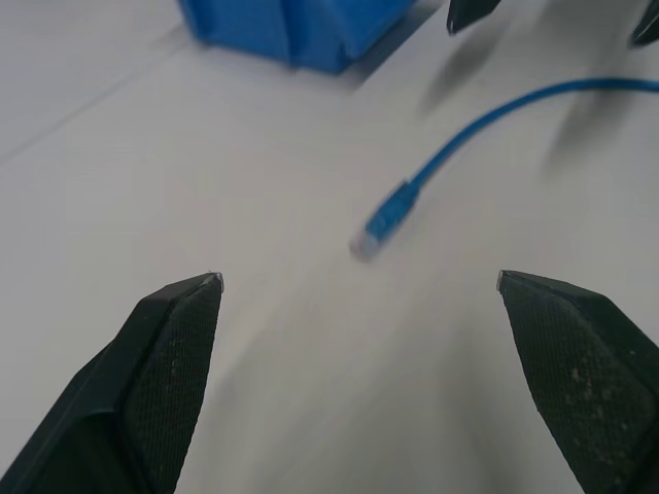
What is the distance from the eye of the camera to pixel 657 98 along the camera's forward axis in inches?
8.30

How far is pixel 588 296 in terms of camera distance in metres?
0.07

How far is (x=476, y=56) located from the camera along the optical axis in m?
0.25

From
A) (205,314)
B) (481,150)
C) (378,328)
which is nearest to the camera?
(205,314)

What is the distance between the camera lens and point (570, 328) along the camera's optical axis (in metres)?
0.07

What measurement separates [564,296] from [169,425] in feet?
0.24

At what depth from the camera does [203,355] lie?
0.09 meters

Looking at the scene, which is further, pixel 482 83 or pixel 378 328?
pixel 482 83

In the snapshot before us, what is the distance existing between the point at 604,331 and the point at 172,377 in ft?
0.24

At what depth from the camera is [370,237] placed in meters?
0.18

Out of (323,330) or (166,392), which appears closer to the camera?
(166,392)

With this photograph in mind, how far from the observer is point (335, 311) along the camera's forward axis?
159 millimetres

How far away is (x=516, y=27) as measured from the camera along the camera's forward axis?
26.5cm

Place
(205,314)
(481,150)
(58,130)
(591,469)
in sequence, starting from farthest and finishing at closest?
1. (58,130)
2. (481,150)
3. (205,314)
4. (591,469)

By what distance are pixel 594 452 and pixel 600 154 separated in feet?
0.57

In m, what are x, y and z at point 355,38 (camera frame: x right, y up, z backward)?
(0.015, 0.117, -0.224)

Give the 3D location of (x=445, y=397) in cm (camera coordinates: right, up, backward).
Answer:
(3.4, -4.4, -11.9)

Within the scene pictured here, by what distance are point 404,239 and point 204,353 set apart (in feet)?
0.36

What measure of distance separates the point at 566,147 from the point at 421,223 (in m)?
0.09

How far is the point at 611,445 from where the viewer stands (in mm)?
63

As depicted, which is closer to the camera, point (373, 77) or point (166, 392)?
point (166, 392)

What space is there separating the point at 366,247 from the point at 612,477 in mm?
124

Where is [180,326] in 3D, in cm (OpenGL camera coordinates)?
(-2.7, -1.4, -7.4)
